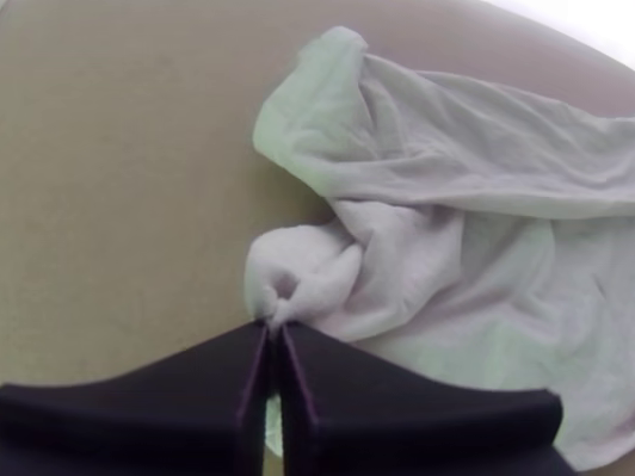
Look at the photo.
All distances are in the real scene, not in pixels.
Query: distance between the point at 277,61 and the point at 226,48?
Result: About 38 mm.
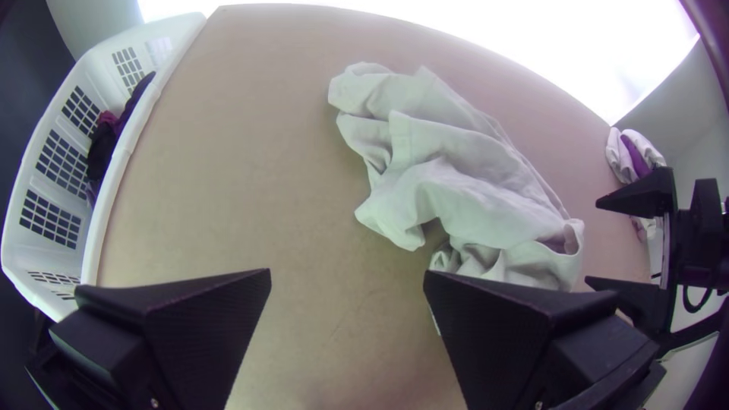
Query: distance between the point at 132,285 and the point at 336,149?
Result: About 264 mm.
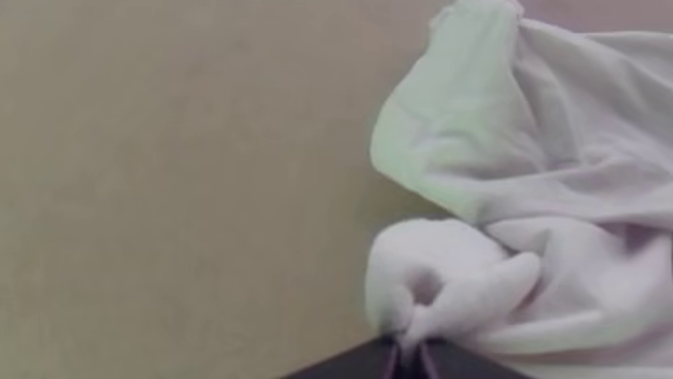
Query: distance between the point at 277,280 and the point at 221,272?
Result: About 23 mm.
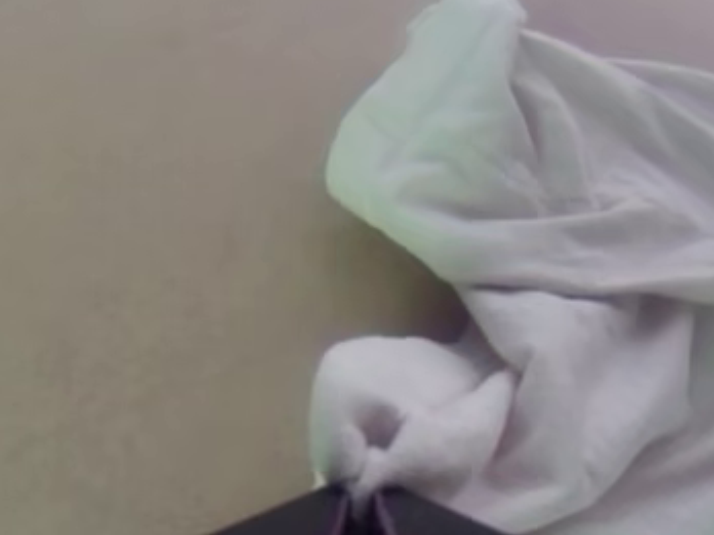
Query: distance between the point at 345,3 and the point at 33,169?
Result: About 149 mm.
